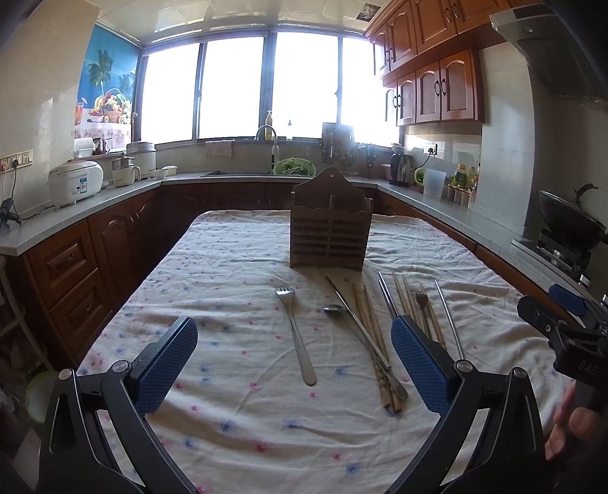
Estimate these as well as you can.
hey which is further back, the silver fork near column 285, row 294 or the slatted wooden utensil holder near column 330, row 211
slatted wooden utensil holder
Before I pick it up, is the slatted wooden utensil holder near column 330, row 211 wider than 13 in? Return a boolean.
false
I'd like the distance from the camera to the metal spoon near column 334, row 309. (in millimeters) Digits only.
320
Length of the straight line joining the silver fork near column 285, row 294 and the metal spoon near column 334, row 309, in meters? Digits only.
0.073
